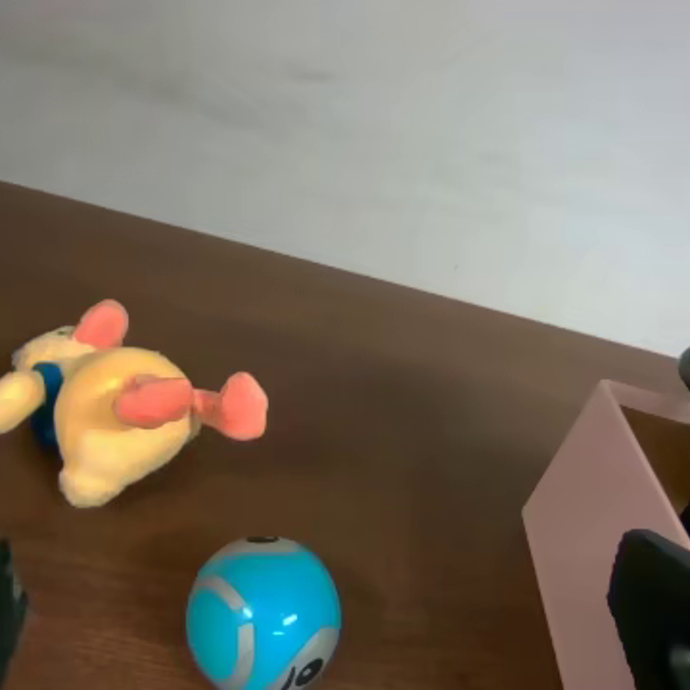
Prompt: Compared with the jaws, is the blue ball on the left or the right?
Response: The blue ball lies to the gripper's left.

Prompt: L/R offset to the yellow plush toy from the tips, in inches? Round it.
Response: Relative to the jaws, the side-to-side position of the yellow plush toy is 3 inches to the left.

Prompt: How far forward must the end effector still travel before its fingertips draw even with the yellow plush toy, in inches? Round it.
Response: In the gripper's forward direction, the gap from the tips to the yellow plush toy measures 6 inches.

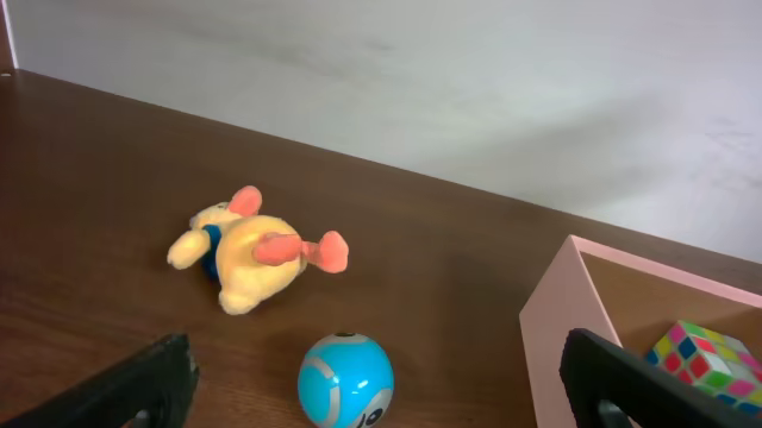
Prompt: Compared with the jaws, is the blue ball on the left or the right?
Response: The blue ball lies to the gripper's left.

Prompt: L/R offset to the yellow plush toy from the tips, in inches? Round it.
Response: Relative to the jaws, the side-to-side position of the yellow plush toy is 4 inches to the left.

Prompt: How far forward must the end effector still travel before its fingertips draw even with the blue ball, in inches? Round it.
Response: In the gripper's forward direction, the gap from the tips to the blue ball measures 3 inches.

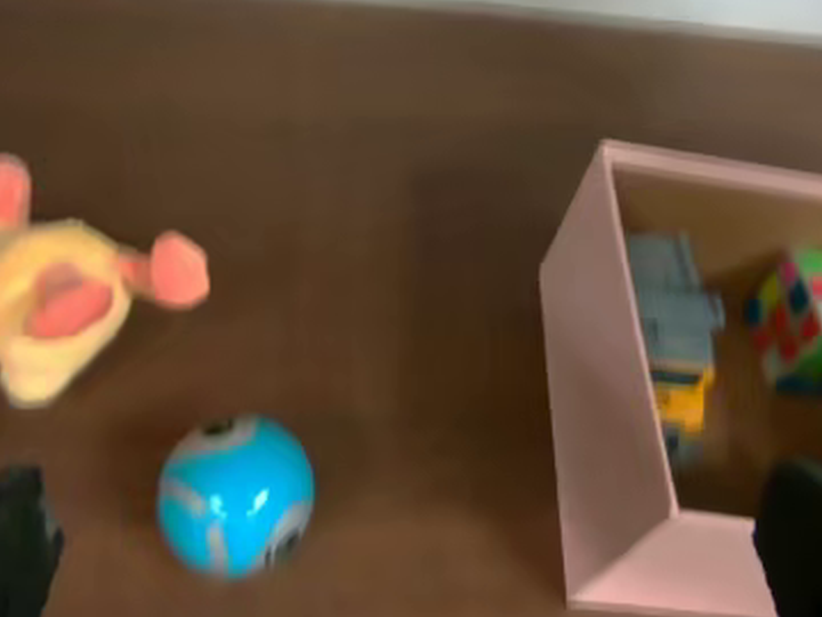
Prompt: Compared with the jaws, is the blue ball on the left or the right?
Response: The blue ball lies to the gripper's left.

Prompt: L/R offset to the yellow plush toy from the tips, in inches? Round it.
Response: Relative to the jaws, the side-to-side position of the yellow plush toy is 6 inches to the left.

Prompt: How far forward must the end effector still travel before its fingertips draw even with the yellow plush toy, in inches? Round it.
Response: In the gripper's forward direction, the gap from the tips to the yellow plush toy measures 7 inches.

